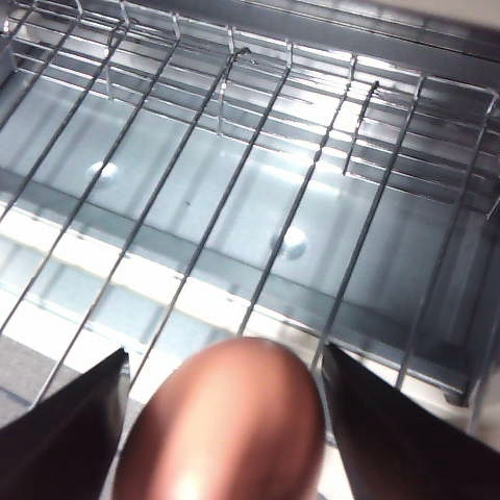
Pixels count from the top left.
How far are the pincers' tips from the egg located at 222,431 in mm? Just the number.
30

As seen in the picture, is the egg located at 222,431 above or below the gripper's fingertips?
below

